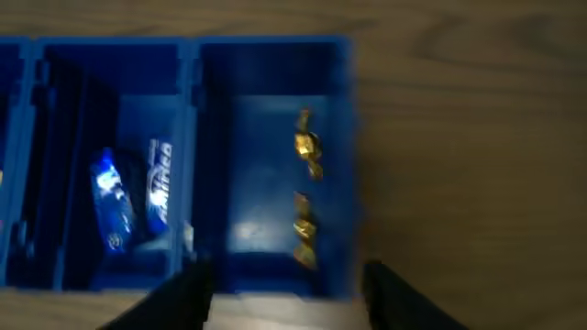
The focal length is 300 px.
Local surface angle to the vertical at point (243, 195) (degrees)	90
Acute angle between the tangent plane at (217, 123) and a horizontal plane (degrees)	88
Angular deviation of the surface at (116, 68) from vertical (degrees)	4
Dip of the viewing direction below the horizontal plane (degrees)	81
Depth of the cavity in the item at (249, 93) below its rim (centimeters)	8
